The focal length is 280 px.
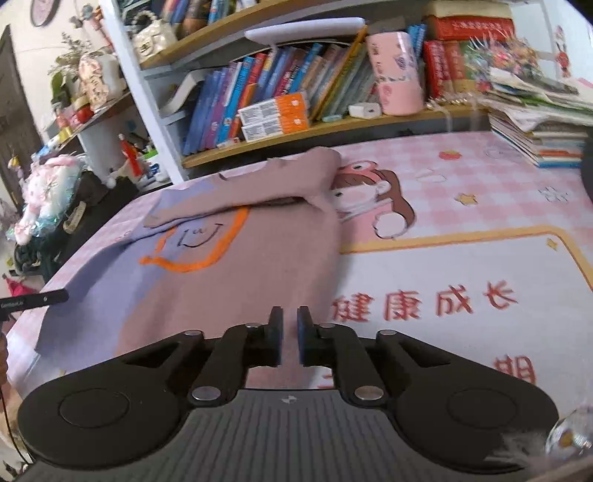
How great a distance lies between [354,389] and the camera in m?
0.058

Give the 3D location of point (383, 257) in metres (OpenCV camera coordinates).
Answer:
(0.080, 0.008, 0.224)

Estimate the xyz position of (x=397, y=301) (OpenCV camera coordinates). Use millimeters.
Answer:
(77, 39, 182)

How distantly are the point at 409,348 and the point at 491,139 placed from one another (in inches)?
18.48

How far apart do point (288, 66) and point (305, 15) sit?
136 mm

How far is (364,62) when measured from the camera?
0.458m

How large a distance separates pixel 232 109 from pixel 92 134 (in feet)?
1.972

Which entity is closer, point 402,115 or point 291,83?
point 402,115

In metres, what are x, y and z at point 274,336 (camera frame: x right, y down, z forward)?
(-0.005, 0.031, 0.094)

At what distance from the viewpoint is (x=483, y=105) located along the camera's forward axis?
0.365m

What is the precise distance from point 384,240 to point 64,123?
3.649 feet

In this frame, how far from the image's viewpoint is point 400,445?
39 mm

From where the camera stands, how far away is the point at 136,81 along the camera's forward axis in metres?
0.497

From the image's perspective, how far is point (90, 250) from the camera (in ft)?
1.660

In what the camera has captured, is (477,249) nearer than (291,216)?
Yes

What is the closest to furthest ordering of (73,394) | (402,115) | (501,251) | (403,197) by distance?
(73,394), (501,251), (403,197), (402,115)

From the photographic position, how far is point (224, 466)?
0.035 m

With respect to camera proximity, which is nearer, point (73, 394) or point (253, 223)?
point (73, 394)

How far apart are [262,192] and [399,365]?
311 mm

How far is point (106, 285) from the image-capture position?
316 millimetres

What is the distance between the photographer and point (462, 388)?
0.050 metres

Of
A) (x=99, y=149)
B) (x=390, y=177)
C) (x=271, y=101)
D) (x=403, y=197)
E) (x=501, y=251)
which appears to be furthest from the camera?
(x=99, y=149)

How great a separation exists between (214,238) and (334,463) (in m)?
0.309
